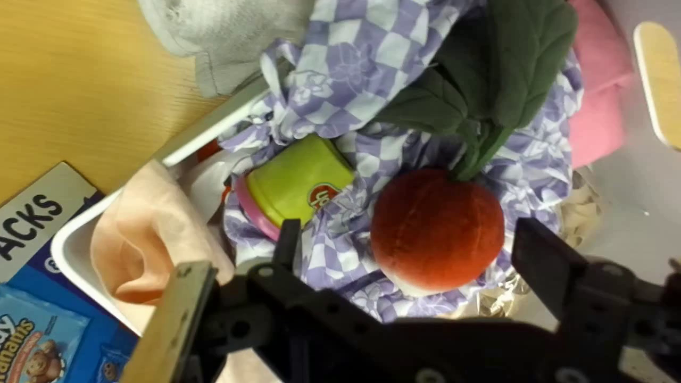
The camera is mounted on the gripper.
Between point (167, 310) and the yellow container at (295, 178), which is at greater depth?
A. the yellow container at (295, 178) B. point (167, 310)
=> A.
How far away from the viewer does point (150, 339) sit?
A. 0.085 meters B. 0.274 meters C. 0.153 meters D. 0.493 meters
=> A.
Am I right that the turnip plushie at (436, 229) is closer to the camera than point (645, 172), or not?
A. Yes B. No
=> A.
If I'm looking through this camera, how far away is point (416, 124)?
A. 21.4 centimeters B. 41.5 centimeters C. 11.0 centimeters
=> A.
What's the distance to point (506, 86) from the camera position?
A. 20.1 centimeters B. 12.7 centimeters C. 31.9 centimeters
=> A.
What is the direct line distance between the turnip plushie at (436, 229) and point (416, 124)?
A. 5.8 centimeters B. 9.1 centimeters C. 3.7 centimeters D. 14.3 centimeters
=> A.
